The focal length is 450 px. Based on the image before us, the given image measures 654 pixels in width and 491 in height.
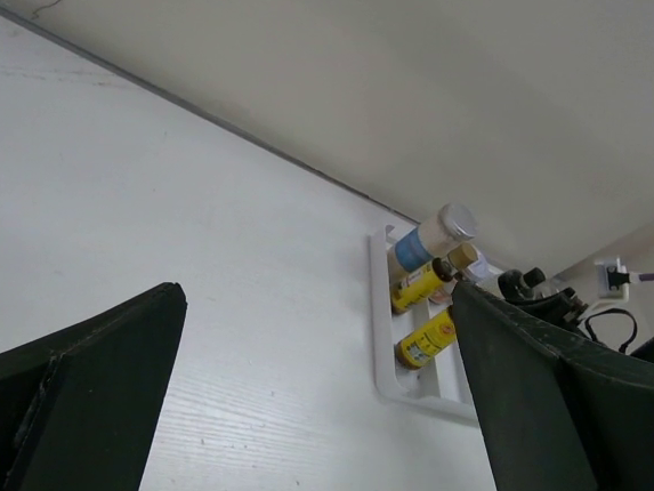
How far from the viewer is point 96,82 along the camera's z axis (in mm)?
551

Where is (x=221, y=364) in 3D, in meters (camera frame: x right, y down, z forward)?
(-0.108, 0.123, 0.461)

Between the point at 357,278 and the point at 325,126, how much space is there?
0.231 m

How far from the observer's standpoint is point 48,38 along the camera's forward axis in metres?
0.543

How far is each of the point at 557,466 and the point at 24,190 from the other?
0.496m

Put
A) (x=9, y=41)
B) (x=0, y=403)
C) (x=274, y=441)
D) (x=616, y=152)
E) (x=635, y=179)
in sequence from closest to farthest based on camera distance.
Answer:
(x=0, y=403), (x=274, y=441), (x=9, y=41), (x=616, y=152), (x=635, y=179)

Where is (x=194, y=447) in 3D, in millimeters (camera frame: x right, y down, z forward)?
(-120, 183, 405)

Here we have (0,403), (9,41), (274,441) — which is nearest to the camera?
(0,403)

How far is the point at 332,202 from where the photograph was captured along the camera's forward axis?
702mm

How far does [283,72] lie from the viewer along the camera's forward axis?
0.599 m

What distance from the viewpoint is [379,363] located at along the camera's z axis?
0.576 meters

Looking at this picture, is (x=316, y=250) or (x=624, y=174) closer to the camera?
(x=316, y=250)

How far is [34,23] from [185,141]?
0.735 ft

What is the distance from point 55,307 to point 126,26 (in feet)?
1.182

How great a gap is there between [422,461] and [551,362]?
1.721 feet

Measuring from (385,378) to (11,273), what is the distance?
16.24 inches

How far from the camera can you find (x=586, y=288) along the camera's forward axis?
0.963m

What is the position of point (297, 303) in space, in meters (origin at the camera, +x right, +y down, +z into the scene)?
(-0.037, 0.072, 0.558)

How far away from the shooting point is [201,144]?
60.2 centimetres

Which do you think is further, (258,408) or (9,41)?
(9,41)

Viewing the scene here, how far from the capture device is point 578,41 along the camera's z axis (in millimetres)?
561

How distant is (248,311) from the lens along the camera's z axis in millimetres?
511
